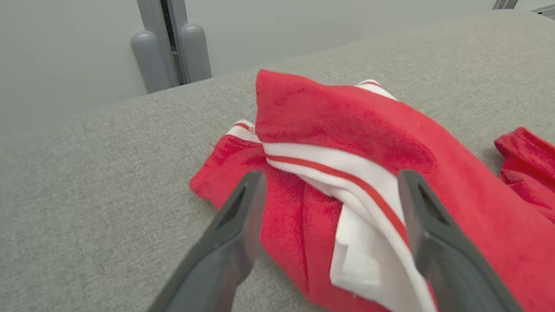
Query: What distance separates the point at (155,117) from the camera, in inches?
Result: 9.0 in.
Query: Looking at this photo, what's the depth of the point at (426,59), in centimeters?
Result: 32.0 cm.
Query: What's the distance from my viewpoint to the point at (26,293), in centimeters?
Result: 15.1 cm.
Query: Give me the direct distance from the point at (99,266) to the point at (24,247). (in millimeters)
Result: 35 mm.
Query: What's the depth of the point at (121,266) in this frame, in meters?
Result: 0.161 m.
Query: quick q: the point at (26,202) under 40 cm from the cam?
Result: Yes.
